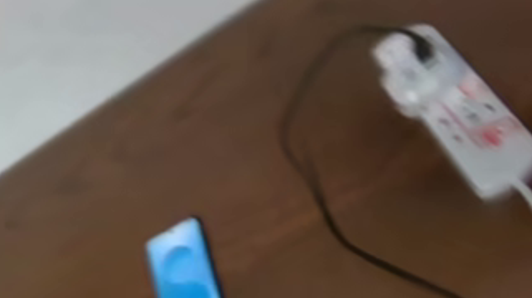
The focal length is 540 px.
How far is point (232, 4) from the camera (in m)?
0.735
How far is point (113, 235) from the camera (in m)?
0.693
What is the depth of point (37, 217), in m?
0.779
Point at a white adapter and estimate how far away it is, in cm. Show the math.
Pixel: (440, 93)
Edges: (431, 131), (485, 82)
Span in the image = sqrt((485 - 431)^2 + (131 - 82)^2) = 73 px
Real span ≈ 6.8 cm
Depth = focal length * real span / span in the image = 540 * 6.8 / 73 = 50.3 cm
